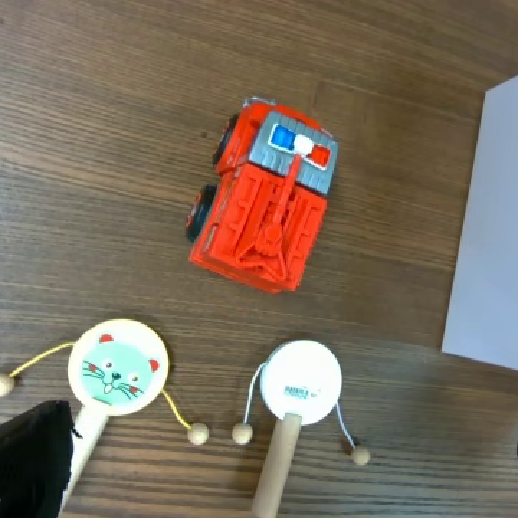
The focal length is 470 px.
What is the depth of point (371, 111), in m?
0.308
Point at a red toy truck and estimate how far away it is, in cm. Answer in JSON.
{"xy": [255, 222], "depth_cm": 20.9}
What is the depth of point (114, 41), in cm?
25.7
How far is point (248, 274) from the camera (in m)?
0.218
